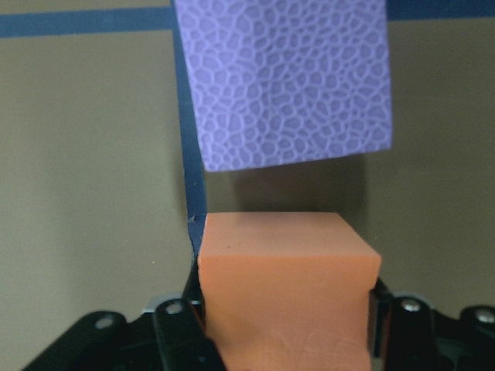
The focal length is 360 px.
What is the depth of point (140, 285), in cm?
19.0
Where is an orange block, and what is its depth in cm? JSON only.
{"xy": [288, 278], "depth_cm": 11.8}
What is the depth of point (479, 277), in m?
0.188
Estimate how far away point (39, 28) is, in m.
0.160
